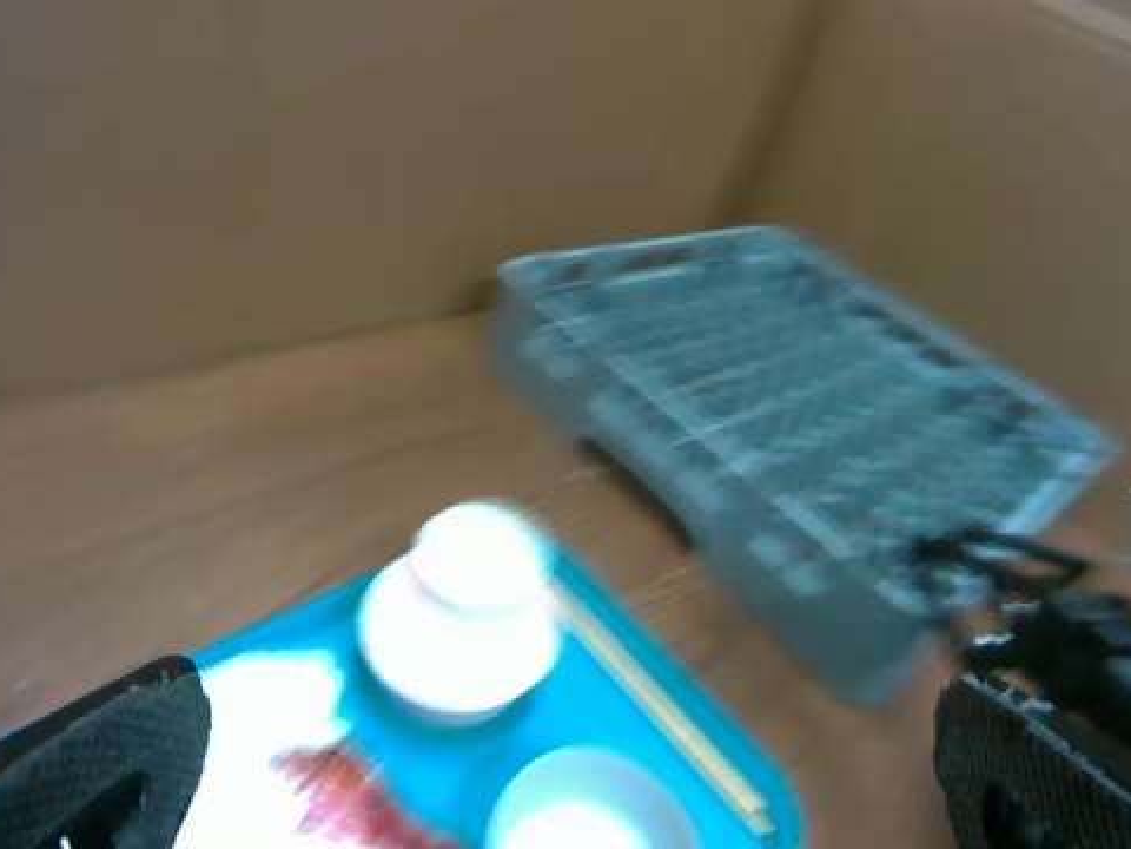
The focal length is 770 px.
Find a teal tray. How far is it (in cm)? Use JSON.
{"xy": [448, 765], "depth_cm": 45.4}
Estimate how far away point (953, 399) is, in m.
0.935
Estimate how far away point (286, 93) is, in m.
0.561
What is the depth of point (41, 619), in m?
0.450
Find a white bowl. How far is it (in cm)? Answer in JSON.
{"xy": [580, 803], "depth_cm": 44.0}
